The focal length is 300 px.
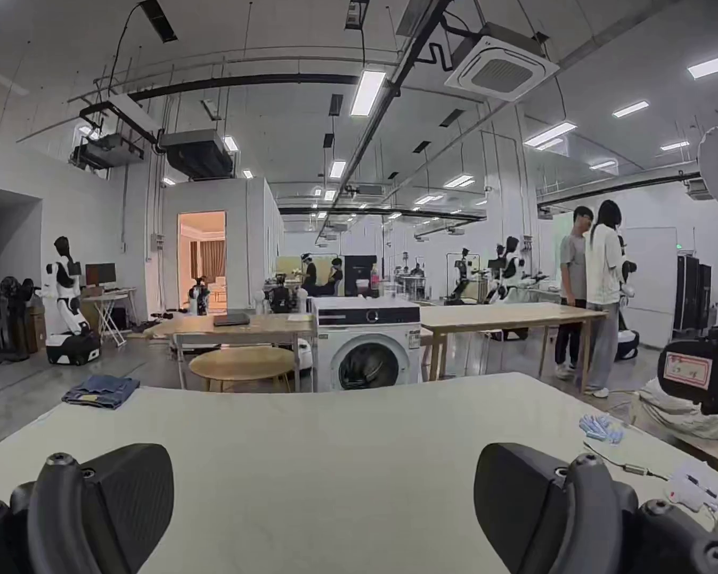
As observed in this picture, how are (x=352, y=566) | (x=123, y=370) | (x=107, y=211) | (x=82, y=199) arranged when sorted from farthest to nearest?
(x=107, y=211) > (x=82, y=199) > (x=123, y=370) > (x=352, y=566)

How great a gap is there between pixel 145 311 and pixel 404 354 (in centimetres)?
546.8

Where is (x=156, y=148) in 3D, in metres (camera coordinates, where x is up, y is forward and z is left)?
(2.806, 4.636, 3.836)

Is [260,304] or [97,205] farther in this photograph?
[97,205]

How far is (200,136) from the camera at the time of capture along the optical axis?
4.359 m

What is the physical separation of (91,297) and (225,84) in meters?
3.606

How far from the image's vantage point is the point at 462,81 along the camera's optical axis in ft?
9.733

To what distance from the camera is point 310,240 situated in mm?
8075

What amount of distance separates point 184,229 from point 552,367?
7.288 m

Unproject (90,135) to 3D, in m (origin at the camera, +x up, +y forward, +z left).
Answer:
(2.805, 3.449, 4.566)

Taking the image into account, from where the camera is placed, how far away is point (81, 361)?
2386mm

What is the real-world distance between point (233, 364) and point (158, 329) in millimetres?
564

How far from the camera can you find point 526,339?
14.095ft

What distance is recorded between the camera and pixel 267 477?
1.918 ft

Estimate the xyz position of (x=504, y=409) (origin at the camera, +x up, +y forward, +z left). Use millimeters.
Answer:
(-426, 961, -534)

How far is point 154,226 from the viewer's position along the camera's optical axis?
5235 millimetres

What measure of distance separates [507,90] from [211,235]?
6.227 meters

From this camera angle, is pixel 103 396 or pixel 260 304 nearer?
pixel 103 396

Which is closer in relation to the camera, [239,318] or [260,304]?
[239,318]

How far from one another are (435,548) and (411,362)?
1316mm

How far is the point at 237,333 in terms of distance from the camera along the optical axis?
1.517 meters

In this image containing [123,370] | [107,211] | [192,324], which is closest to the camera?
[192,324]

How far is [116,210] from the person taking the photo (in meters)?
4.676
